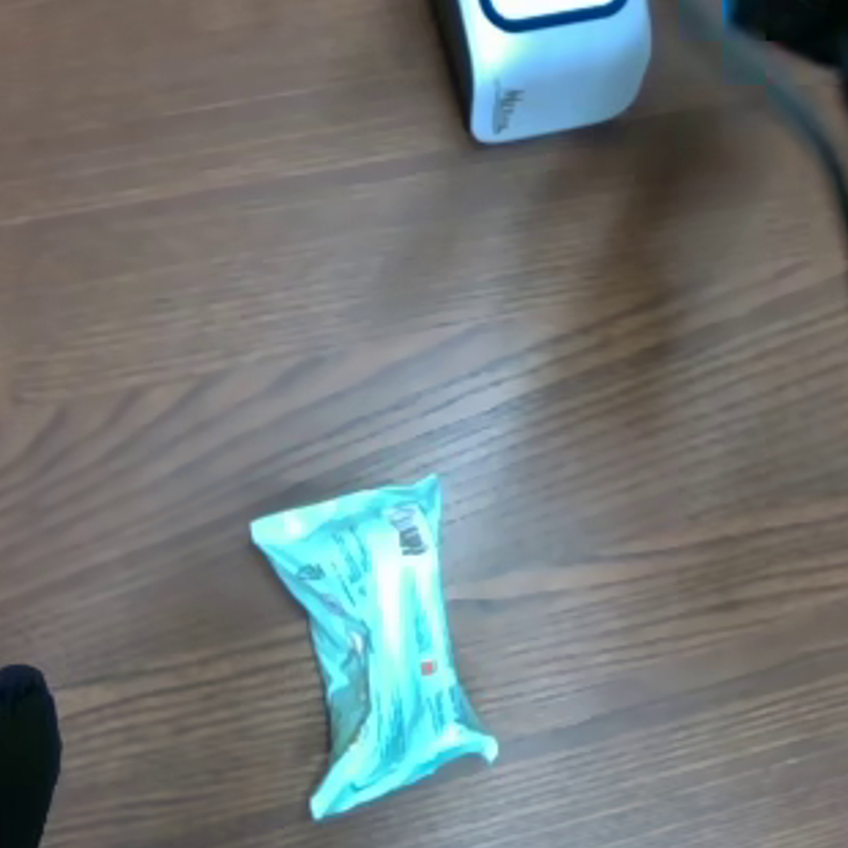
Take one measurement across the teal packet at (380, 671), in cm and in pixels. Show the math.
Physical span ≈ 12.1 cm
Opposite edges: (342, 499), (405, 784)
Span in the image = √((405 − 342)² + (784 − 499)²) = 292 px
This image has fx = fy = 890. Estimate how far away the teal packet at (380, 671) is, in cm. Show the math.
Depth = focal length × physical span / span in the image = 890 × 12.1 / 292 = 36.9 cm
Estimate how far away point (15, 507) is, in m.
0.389
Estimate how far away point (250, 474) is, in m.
0.407
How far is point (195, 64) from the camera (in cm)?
44.2
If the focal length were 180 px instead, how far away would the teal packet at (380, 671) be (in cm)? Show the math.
Depth = focal length × physical span / span in the image = 180 × 12.1 / 292 = 7.5 cm
